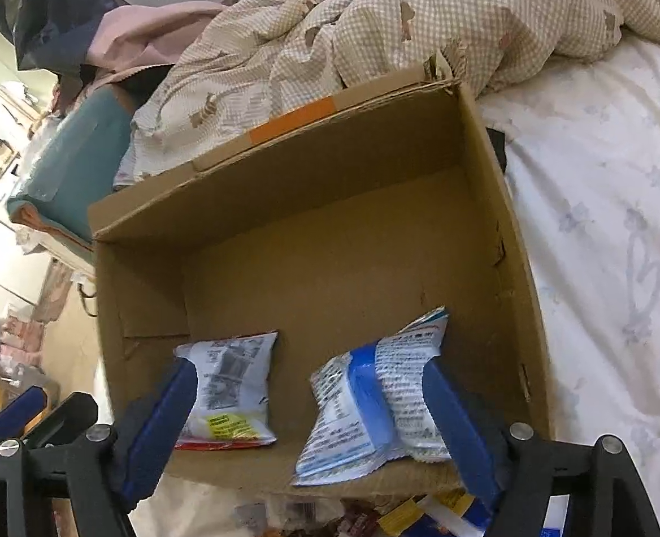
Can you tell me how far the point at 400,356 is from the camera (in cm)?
18.0

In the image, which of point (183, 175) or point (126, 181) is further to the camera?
point (126, 181)

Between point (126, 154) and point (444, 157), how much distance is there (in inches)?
28.34

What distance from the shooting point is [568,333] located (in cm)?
19.5

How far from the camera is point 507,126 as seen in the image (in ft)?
0.98

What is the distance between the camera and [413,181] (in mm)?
247

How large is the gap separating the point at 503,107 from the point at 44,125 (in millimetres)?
1092

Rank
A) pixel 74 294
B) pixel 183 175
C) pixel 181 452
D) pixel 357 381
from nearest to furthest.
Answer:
pixel 357 381 < pixel 181 452 < pixel 183 175 < pixel 74 294

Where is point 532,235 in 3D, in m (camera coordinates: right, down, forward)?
(0.160, -0.026, 0.241)

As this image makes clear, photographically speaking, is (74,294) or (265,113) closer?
(265,113)

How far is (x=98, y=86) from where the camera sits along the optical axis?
0.67 meters

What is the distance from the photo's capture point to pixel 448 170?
0.24 metres

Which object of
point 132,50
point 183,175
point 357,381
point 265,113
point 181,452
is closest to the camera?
point 357,381

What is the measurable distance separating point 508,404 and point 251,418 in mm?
184

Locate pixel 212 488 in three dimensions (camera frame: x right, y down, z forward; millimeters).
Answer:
(-101, 195, 251)

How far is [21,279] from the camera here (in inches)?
70.76

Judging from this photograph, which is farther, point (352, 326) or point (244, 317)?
point (244, 317)

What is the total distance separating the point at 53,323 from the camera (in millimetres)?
1682

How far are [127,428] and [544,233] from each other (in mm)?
282

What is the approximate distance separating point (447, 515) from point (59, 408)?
0.21 meters

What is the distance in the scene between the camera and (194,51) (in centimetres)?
56.0

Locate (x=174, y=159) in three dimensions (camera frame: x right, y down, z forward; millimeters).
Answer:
(-283, -201, 573)

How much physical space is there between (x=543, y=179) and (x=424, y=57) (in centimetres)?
17.5
